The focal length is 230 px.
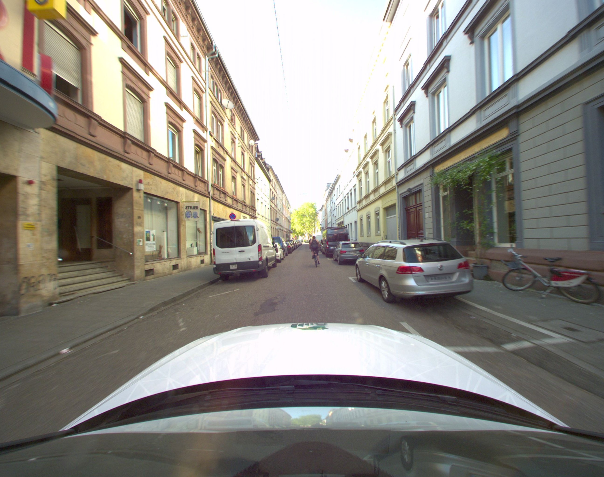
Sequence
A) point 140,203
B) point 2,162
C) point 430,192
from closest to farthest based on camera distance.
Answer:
point 2,162 < point 140,203 < point 430,192

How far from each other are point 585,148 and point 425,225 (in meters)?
6.23

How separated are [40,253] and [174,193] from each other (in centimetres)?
618

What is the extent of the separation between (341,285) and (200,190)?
34.5 feet

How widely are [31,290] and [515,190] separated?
11919 millimetres

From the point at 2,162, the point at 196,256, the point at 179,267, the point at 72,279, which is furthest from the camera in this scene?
the point at 196,256

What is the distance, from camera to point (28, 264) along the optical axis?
16.2 feet

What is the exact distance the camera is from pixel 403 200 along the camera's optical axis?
43.3ft

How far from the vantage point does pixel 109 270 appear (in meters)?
8.07

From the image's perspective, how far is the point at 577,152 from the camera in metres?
4.68

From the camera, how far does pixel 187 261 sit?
38.6 ft

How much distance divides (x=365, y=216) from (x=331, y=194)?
95.8 feet

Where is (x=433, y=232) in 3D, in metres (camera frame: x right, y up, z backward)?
(5.64, 0.22, -9.99)

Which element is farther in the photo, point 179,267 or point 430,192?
point 179,267

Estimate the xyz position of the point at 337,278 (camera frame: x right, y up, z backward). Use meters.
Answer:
(1.22, -1.62, -8.90)

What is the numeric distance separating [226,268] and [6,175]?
579 centimetres

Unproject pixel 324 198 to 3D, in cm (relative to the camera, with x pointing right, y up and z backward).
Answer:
(546, 1121, -6615)

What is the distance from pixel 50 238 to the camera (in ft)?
18.1

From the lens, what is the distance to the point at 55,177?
223 inches

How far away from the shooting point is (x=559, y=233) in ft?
16.5

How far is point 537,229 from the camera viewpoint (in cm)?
550

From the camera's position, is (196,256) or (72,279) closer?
(72,279)

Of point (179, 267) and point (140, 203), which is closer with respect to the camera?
point (140, 203)
